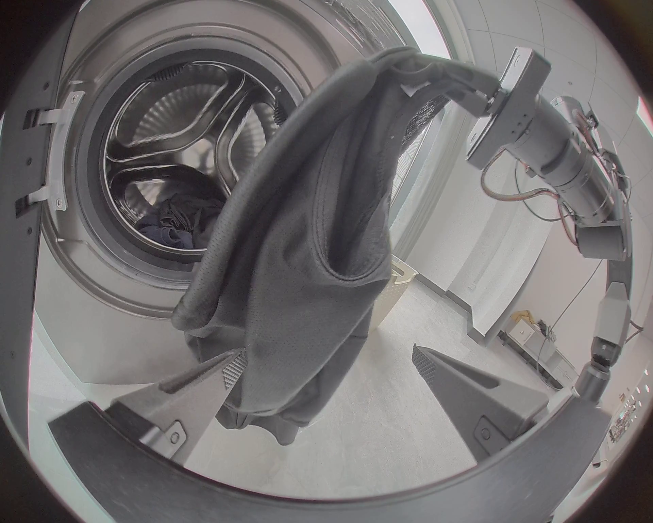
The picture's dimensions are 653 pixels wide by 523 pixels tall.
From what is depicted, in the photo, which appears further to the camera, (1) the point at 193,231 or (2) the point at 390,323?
(2) the point at 390,323

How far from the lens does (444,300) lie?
190.3 centimetres

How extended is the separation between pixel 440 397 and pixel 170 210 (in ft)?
1.481

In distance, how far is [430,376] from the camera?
0.077 metres

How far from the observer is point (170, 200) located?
0.919 ft

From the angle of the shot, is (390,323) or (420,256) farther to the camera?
(420,256)

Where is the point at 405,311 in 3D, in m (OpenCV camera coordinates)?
(0.579, 0.373, 1.203)

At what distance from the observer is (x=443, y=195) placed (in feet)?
6.323

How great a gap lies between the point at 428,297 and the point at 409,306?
61.8cm

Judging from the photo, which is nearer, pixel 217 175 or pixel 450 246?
pixel 217 175

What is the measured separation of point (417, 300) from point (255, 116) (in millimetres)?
1704

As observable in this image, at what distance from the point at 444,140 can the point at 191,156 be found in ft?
6.994

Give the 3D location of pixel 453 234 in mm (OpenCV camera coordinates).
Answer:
(1546, -323, 1868)

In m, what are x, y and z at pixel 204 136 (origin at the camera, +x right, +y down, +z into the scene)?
(-0.288, -0.295, 0.311)

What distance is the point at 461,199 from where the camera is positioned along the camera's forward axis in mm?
1775

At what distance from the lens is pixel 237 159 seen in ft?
1.297

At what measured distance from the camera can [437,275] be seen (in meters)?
2.007

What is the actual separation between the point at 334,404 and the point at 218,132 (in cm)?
78.8

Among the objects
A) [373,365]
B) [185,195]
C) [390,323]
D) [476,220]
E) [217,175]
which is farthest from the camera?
[476,220]

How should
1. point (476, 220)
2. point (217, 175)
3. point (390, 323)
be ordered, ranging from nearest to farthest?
point (217, 175) < point (390, 323) < point (476, 220)

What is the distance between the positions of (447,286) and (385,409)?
6.490 feet

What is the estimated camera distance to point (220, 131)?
12.95 inches

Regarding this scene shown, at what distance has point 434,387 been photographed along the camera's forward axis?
71 mm
